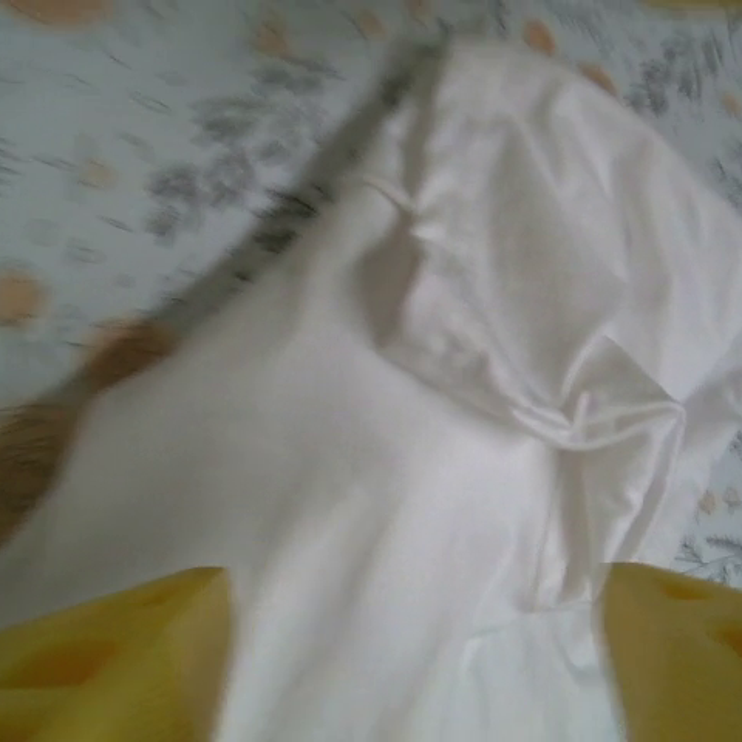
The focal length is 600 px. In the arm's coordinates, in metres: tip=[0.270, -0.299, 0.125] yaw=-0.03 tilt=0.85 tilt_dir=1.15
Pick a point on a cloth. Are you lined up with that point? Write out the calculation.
Cloth: pixel (416, 439)
Spot straight below the gripper: (307, 583)
Error right in the picture ≈ 0.027 m
Error up in the picture ≈ 0.038 m
Picture right, in the arm's axes = (cos(yaw), sin(yaw)) = (cos(-0.03), sin(-0.03)) = (1.000, -0.030)
Picture up, in the arm's axes = (-sin(yaw), cos(yaw)) = (0.030, 1.000)
Move = error right × picture right + error up × picture up = 0.027 × (1.000, -0.030) + 0.038 × (0.030, 1.000) = (0.028, 0.037) m
New position = tip + move = (0.270, -0.299) + (0.028, 0.037) = (0.298, -0.262) m
Length of the move = √(0.028² + 0.037²) = 0.046 m
Lined up (within 0.02 m)? 0.046 ≥ 0.02, so no
